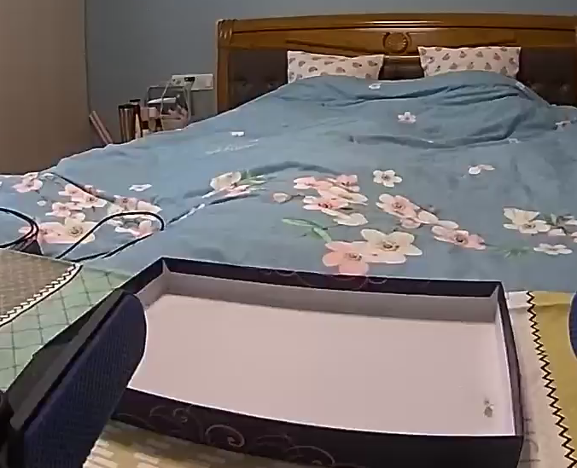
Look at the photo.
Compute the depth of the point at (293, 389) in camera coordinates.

13.4 inches.

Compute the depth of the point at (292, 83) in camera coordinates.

86.4 inches.

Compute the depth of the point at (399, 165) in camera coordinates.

45.6 inches.

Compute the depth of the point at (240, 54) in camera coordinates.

98.1 inches.

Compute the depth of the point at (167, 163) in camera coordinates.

53.1 inches.

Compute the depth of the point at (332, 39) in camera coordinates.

91.4 inches.

